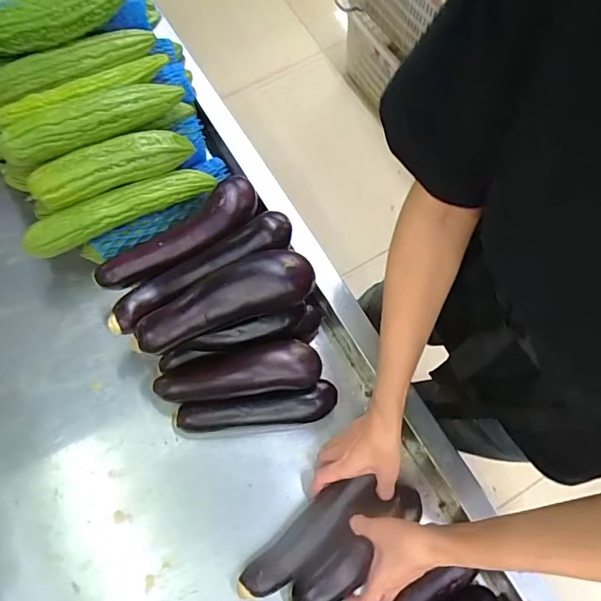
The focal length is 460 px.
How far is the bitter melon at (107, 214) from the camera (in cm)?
61.7
